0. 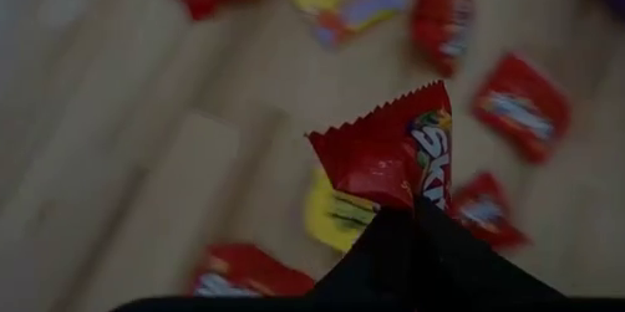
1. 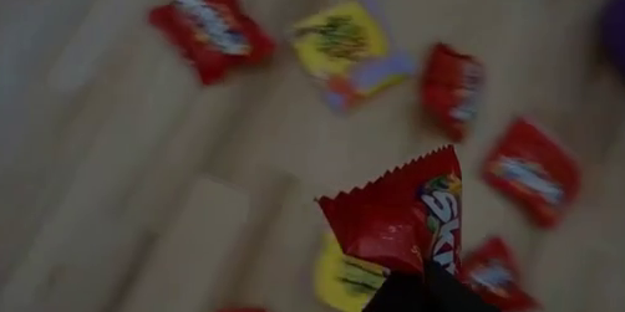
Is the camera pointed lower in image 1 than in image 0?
No.
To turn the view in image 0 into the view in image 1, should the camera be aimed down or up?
Up.
